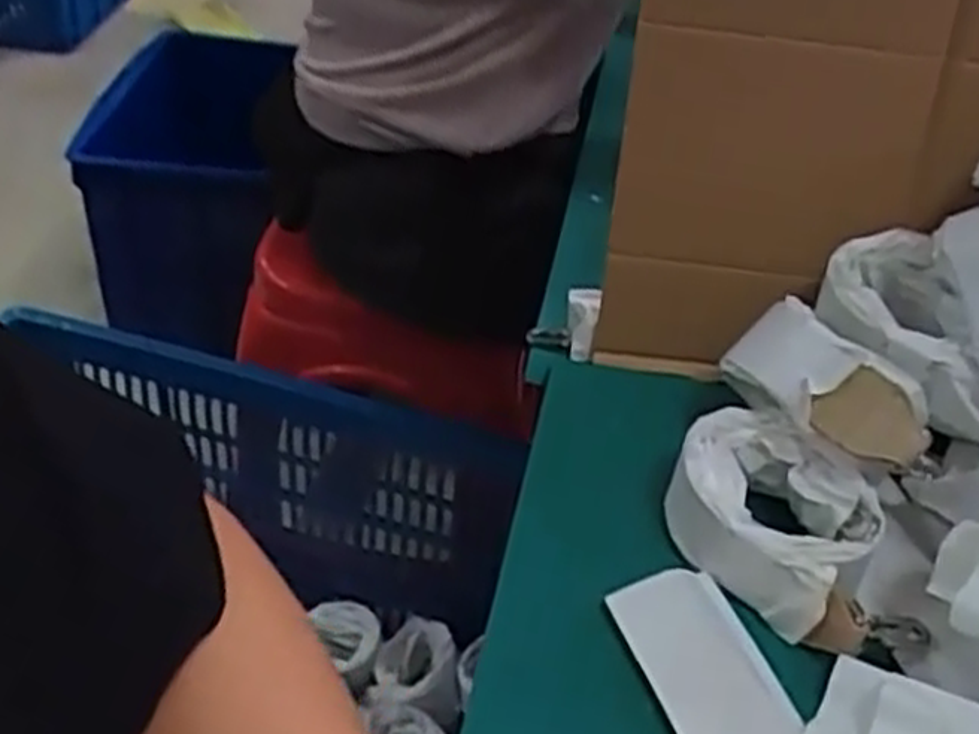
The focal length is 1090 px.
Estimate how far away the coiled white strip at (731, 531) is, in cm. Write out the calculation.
Edge pixels: (684, 438), (859, 581)
Real size ≈ 11.0 cm
Apparent size = √((859 - 684)² + (581 - 438)²) = 226 px
Distance from the camera = focal length × real size / apparent size = 1090 × 11.0 / 226 = 53.1 cm
